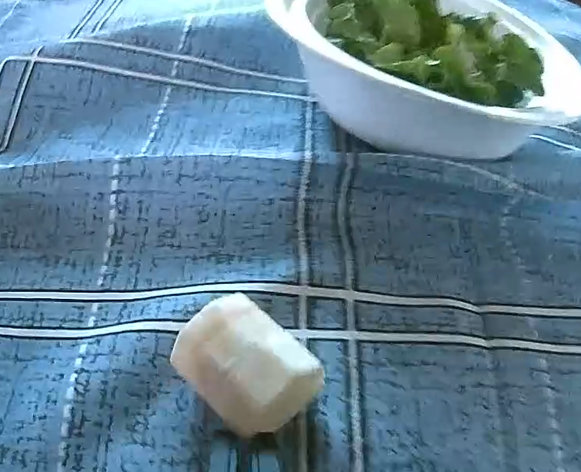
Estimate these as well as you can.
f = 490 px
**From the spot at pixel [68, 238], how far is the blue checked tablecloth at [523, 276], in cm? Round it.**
I get 17 cm.

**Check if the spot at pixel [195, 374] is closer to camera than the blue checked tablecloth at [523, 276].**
yep

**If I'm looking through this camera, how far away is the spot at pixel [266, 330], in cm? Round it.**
Maybe 12 cm.

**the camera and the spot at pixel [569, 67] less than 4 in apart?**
nope

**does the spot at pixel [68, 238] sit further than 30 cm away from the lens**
nope

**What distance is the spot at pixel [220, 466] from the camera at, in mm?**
Close to 100 mm.

